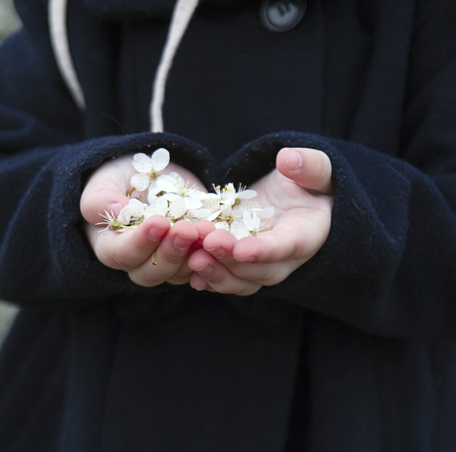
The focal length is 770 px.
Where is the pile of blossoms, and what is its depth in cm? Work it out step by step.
Location: (187, 201)
Endpoints: (128, 193), (272, 214)
Size in the image = sqrt((272 - 128)^2 + (214 - 193)^2) = 146 px
Actual size: about 7.3 cm
Distance = focal length * actual size / size in the image = 770 * 7.3 / 146 = 38.5 cm
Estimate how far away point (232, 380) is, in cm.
43.7
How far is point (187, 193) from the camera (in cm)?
39.2
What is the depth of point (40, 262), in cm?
43.0
